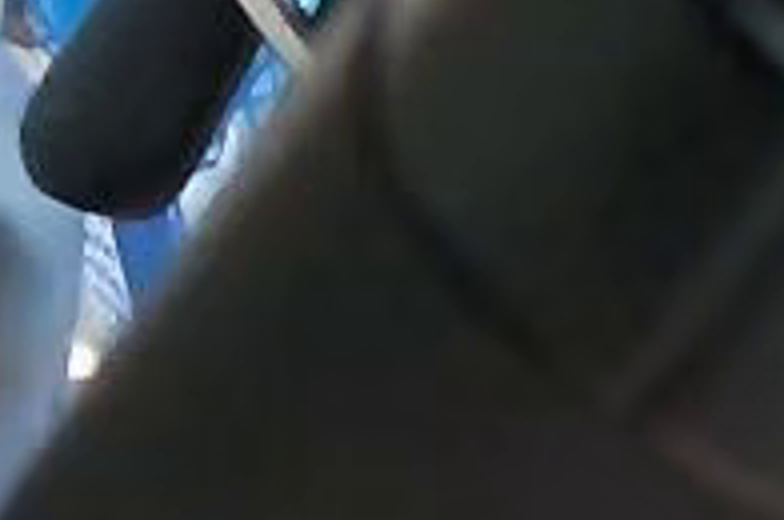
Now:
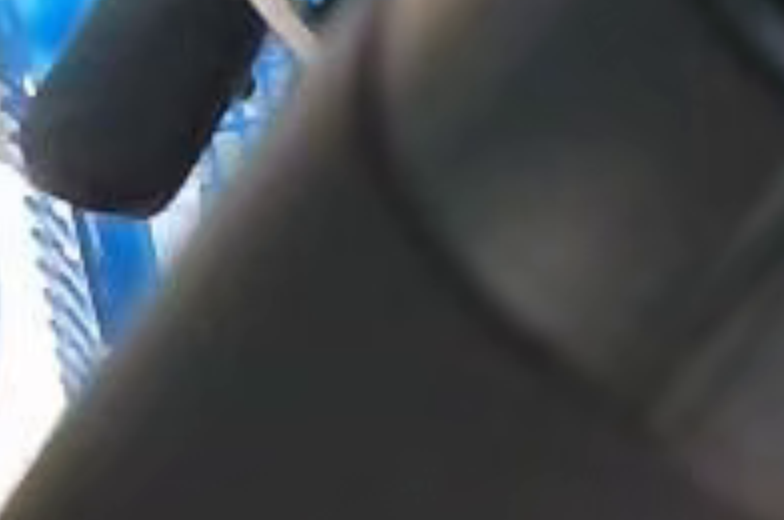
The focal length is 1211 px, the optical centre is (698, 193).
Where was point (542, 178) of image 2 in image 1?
moved
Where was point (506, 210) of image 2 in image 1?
moved
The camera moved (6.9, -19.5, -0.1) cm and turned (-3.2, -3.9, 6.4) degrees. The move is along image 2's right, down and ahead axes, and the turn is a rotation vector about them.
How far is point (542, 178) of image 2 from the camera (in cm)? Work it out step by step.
Match in image 1: it moved, so can't triangulate
Depth by eye ≈ 4.9 cm
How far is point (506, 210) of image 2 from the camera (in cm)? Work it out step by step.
Match in image 1: it moved, so can't triangulate
Depth by eye ≈ 4.9 cm
